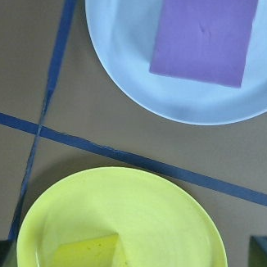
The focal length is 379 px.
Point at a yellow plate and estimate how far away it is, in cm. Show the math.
Pixel: (166, 217)
Endpoints: (18, 237), (220, 237)
Span in pixels = 220 - 18 = 202 px
Physical span: about 18.2 cm
Distance = focal length * physical span / span in pixels = 379 * 18.2 / 202 = 34.1 cm
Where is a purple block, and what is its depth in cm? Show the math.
Pixel: (205, 32)
Endpoints: (159, 25), (249, 41)
Span in pixels = sqrt((249 - 159)^2 + (41 - 25)^2) = 91 px
Physical span: about 6.8 cm
Distance = focal length * physical span / span in pixels = 379 * 6.8 / 91 = 28.3 cm
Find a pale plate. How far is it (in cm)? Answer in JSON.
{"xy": [124, 12], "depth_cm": 31.1}
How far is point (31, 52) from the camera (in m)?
0.334
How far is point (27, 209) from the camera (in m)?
0.363
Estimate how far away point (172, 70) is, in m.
0.296
